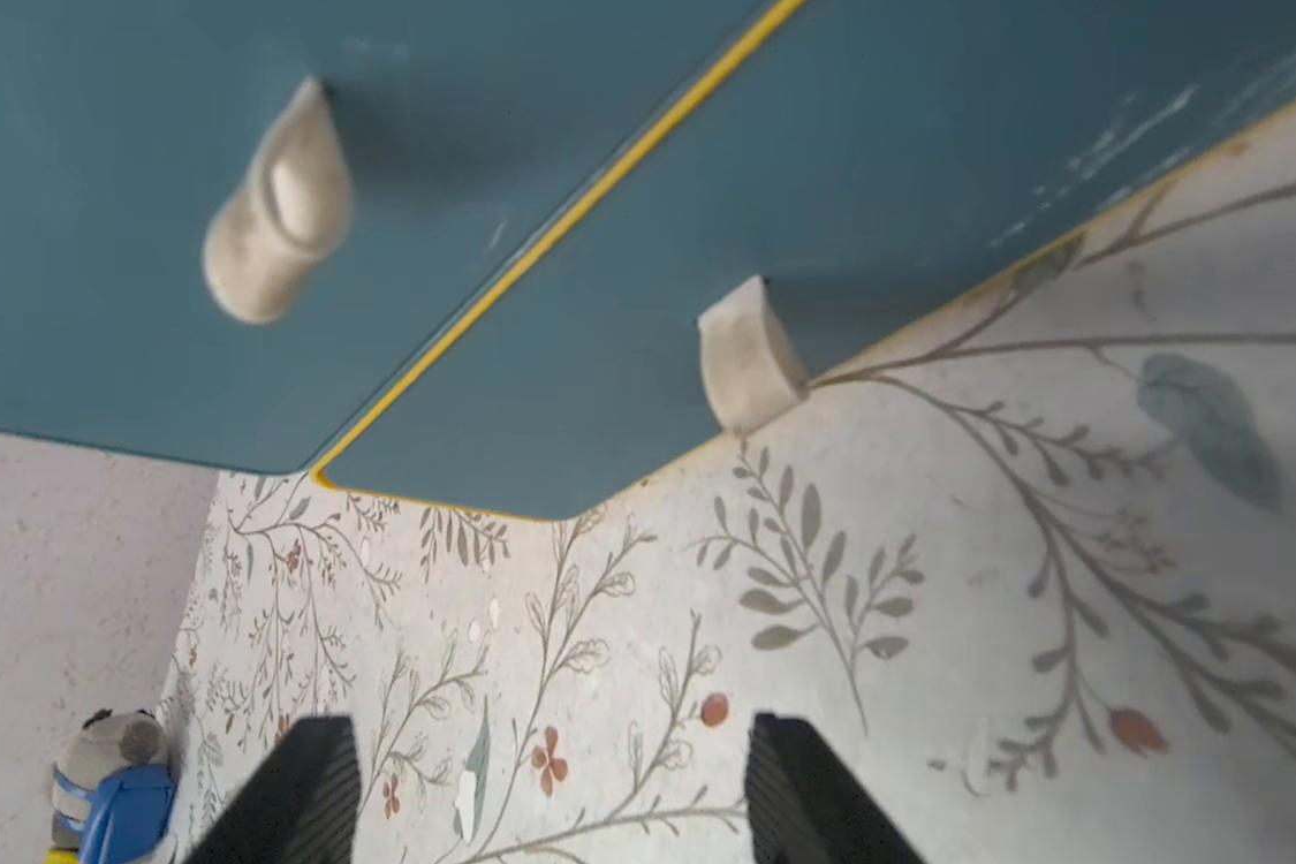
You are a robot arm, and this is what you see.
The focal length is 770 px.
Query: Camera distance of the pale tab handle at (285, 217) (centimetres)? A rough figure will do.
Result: 8 centimetres
